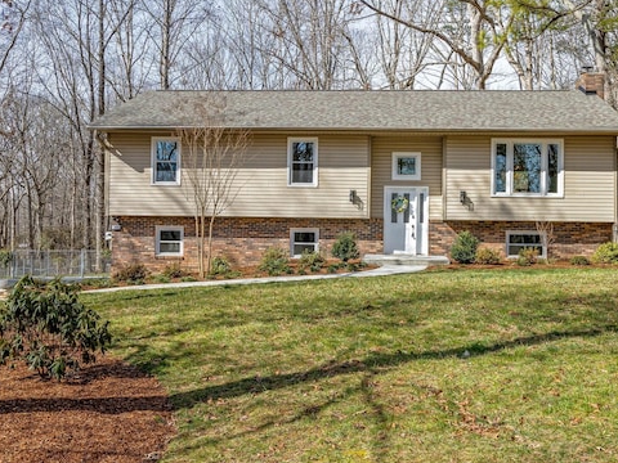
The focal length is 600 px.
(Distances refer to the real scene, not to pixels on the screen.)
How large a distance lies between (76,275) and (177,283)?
6.55 metres

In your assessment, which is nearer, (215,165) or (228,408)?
(228,408)

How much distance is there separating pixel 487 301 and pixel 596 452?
5180 mm

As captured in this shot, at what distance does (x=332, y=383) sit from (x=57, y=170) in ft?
124

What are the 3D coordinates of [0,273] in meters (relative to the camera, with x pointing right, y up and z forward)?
(-9.95, -1.34, 20.08)

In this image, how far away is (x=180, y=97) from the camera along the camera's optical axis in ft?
63.5

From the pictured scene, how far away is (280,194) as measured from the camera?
17434mm

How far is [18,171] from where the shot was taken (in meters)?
38.3

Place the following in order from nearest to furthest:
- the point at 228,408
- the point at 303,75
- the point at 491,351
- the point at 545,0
the point at 228,408, the point at 491,351, the point at 545,0, the point at 303,75

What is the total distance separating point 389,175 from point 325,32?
13488 millimetres

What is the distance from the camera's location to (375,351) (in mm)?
7022

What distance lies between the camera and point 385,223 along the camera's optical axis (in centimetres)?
1740

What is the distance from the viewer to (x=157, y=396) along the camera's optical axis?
19.9ft

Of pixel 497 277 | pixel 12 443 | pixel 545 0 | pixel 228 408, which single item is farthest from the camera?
pixel 497 277

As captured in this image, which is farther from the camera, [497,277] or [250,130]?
[250,130]

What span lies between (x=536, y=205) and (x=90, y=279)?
41.7 feet

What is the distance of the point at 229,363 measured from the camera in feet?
22.8

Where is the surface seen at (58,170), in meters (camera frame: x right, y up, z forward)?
(-16.44, 4.05, 40.46)

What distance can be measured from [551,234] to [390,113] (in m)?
5.75

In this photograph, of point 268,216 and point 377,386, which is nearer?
point 377,386

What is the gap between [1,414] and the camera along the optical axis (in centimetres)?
535

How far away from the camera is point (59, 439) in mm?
4874

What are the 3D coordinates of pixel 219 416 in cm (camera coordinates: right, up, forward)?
(-80, -167, 550)
